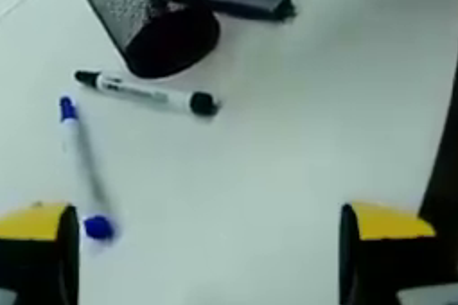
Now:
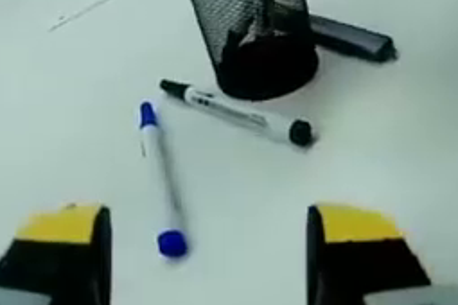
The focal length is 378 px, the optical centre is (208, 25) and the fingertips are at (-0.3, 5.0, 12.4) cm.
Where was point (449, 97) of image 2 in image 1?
[349, 48]
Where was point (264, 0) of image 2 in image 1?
out of view
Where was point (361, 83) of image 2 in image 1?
[262, 44]
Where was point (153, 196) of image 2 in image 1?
[78, 186]
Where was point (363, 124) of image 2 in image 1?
[267, 86]
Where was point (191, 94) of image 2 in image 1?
[101, 81]
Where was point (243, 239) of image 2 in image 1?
[162, 215]
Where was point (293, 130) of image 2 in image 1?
[194, 102]
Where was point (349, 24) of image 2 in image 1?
out of view
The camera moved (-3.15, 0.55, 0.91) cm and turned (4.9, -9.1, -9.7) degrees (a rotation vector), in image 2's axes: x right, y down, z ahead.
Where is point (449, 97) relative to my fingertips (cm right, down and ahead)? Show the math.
Same point in image 1: (349, 48)
Lens distortion: too large to triangulate
Depth ≈ 20.0 cm
Right of the camera ≈ 15.2 cm
Down from the camera ≈ 4.5 cm
From the fingertips = (right, down, depth) - fingertips = (15.2, 4.5, 20.0) - (-0.3, 5.0, 12.4) = (15.5, -0.5, 7.6) cm
Between the fingers? no
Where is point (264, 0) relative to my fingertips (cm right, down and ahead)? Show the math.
Same point in image 1: out of view, so can't triangulate
Depth ≈ 22.9 cm
Right of the camera = (x - centre x) * depth / focal length = (264 - 208) * 22.9 / 378 = 3.4 cm
Down from the camera = (y - centre y) * depth / focal length = (0 - 25) * 22.9 / 378 = -1.5 cm
From the fingertips = (right, down, depth) - fingertips = (3.4, -1.5, 22.9) - (-0.3, 5.0, 12.4) = (3.7, -6.5, 10.5) cm
Between the fingers? no
